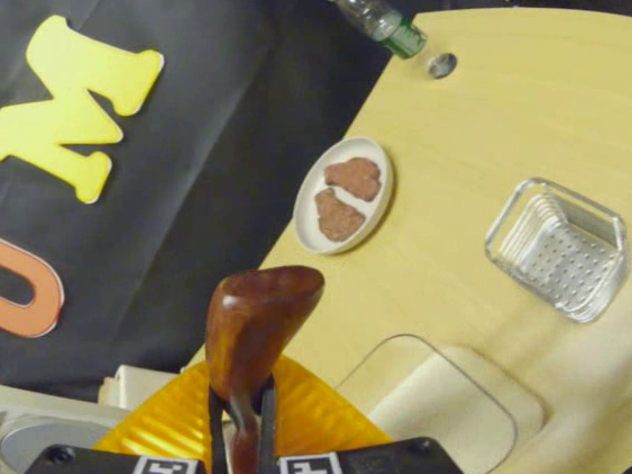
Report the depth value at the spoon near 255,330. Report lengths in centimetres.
Relative to the camera, the spoon near 255,330 sits at a depth of 9.1 centimeters.
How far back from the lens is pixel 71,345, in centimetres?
The estimated depth of pixel 71,345 from the camera is 69.3 centimeters.
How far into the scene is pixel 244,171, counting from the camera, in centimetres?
The range from the camera to pixel 244,171 is 69.8 centimeters.
